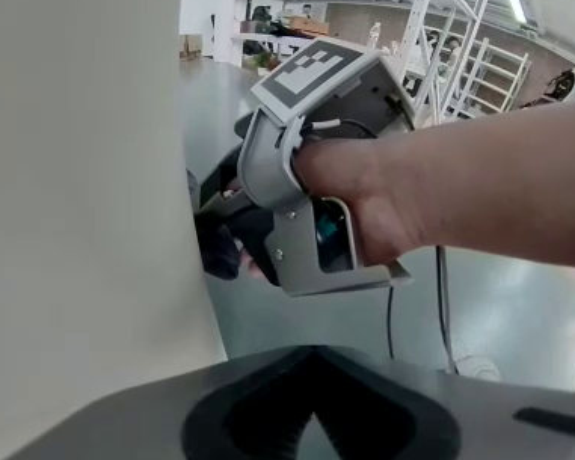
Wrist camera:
depth to the surface at (347,100) (centimeters) = 11.6
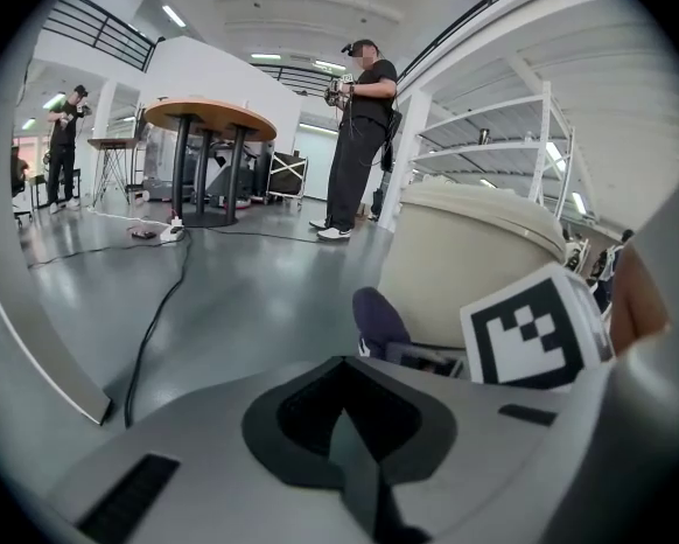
depth to the surface at (333,109) (centimeters) = 358.7
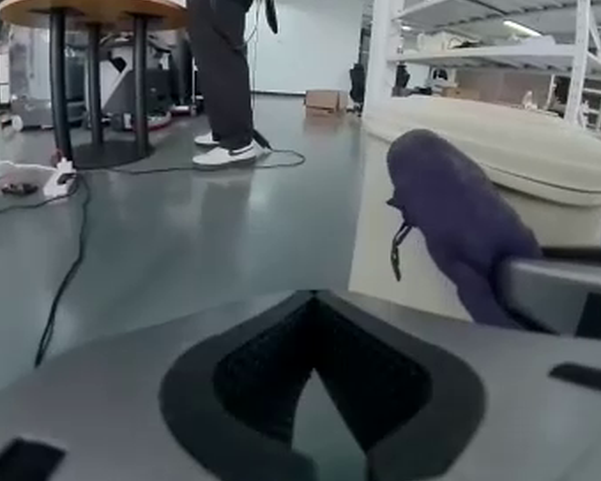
depth to the cloth seen at (456,214) (centimeters) = 12.8
